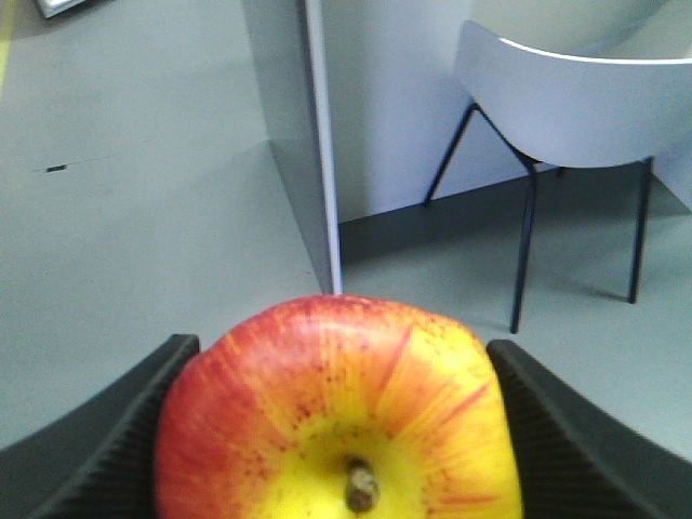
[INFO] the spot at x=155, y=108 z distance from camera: 2.06 m.
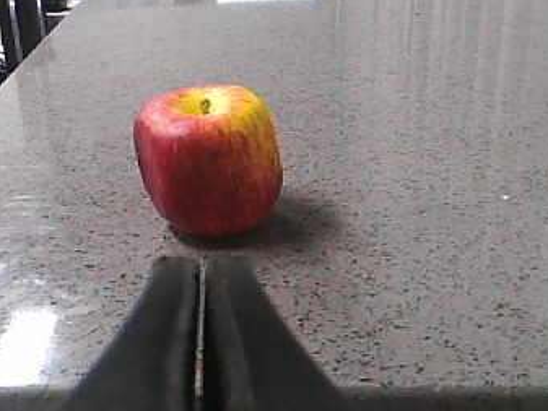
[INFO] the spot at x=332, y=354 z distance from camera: 0.31 m.
